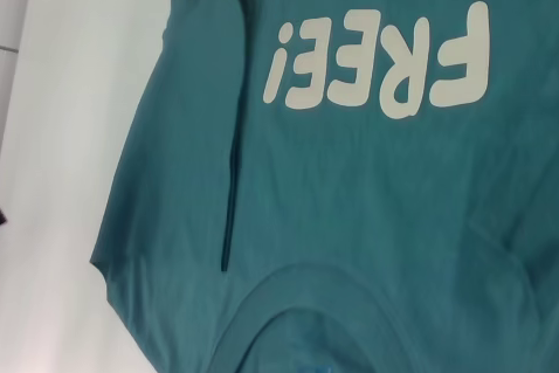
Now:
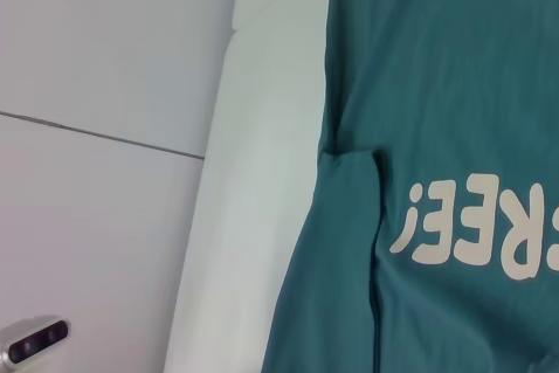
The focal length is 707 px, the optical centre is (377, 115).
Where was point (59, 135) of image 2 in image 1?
out of view
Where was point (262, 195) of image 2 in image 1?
[87, 100]
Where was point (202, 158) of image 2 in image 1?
[16, 51]
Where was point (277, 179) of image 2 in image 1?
[105, 83]
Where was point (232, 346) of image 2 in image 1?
[55, 263]
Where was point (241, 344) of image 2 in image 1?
[65, 261]
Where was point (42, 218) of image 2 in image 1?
out of view
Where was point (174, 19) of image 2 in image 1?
out of view
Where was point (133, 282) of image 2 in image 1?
out of view
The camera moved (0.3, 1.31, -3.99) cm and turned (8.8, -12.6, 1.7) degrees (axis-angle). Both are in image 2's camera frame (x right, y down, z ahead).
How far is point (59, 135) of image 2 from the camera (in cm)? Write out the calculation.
Match in image 1: out of view, so can't triangulate
Estimated depth ~ 89.2 cm
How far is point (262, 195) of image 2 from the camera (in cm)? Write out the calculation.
Match in image 1: (87, 100)
Lens distortion: small
Without the rotation = (87, 100) rotated by (-8.8, 12.6, -1.7) degrees = (256, 213)
Shift in y = 213 - 195 = 18 px
Pixels from centre = 213 - 115 = 98 px
Depth = (focal length * move down - pixels from centre * move ahead) / shift = (707 * 1.31 - 98 * (-3.99)) / 18 = (926.17 - (-391.02)) / 18 = 1317.19 / 18 = 73.2 cm
